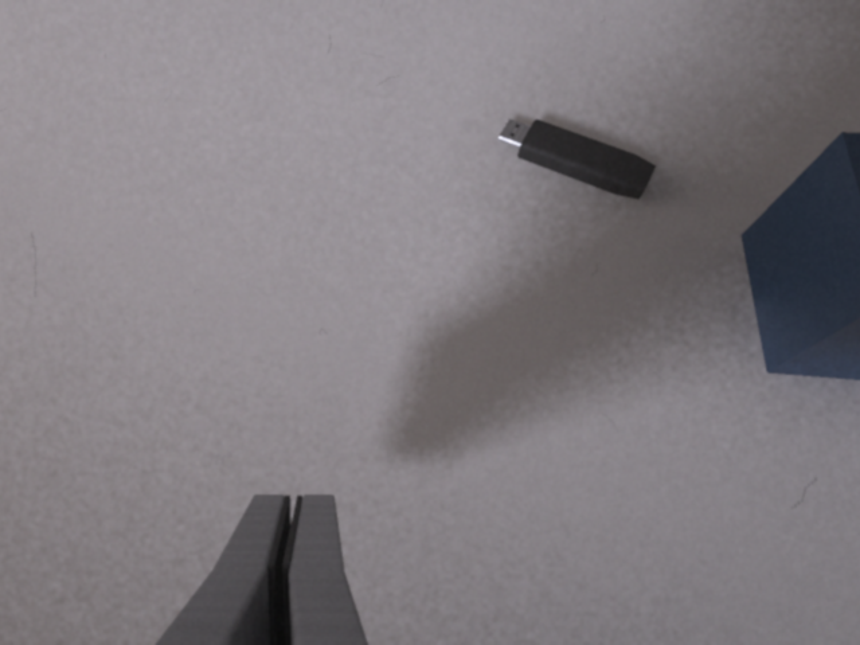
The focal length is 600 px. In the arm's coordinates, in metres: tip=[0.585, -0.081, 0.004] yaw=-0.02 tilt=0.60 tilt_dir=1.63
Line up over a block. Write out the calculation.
Block: pixel (837, 265)
Where the gripper would land, going straight down: (316, 561)
Offset right in the image: about 0.108 m
Offset up in the image: about 0.054 m
Image right, in the arm's axes = (cos(yaw), sin(yaw)) = (cos(-0.02), sin(-0.02)) = (1.000, -0.020)
Image up, in the arm's axes = (-sin(yaw), cos(yaw)) = (0.020, 1.000)
Move = offset right * image right + offset up * image up = 0.108 * (1.000, -0.020) + 0.054 * (0.020, 1.000) = (0.109, 0.052) m
Target = tip + move = (0.585, -0.081) + (0.109, 0.052) = (0.694, -0.029) m
Length of the move = sqrt(0.109^2 + 0.052^2) = 0.121 m
Lined up to begin with (within 0.02 m)? 0.121 >= 0.02, so no
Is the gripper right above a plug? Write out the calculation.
Plug: pixel (579, 157)
Where the gripper would land, going straight down: (316, 561)
Offset right in the image: about 0.071 m
Offset up in the image: about 0.102 m
Image right, in the arm's axes = (cos(yaw), sin(yaw)) = (cos(-0.02), sin(-0.02)) = (1.000, -0.020)
Image up, in the arm's axes = (-sin(yaw), cos(yaw)) = (0.020, 1.000)
Move = offset right * image right + offset up * image up = 0.071 * (1.000, -0.020) + 0.102 * (0.020, 1.000) = (0.073, 0.101) m
Target = tip + move = (0.585, -0.081) + (0.073, 0.101) = (0.658, 0.020) m
Length of the move = sqrt(0.073^2 + 0.101^2) = 0.125 m
Lined up (within 0.02 m)? 0.125 >= 0.02, so no
